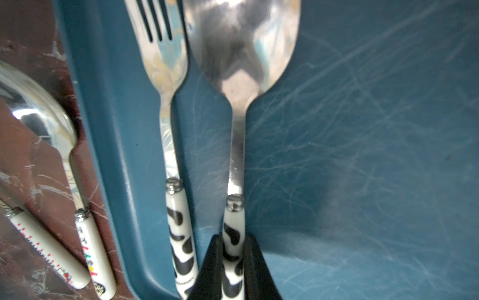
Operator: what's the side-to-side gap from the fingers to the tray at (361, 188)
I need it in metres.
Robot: 0.054 metres right
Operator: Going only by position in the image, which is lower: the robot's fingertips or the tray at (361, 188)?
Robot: the robot's fingertips
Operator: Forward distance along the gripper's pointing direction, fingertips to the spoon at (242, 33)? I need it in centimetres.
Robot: 0.9 centimetres
